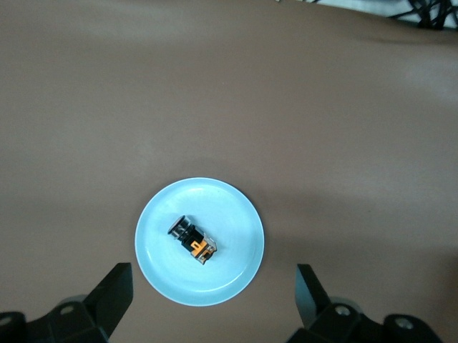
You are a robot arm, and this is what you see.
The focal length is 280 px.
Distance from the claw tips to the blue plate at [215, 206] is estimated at 249 millimeters.
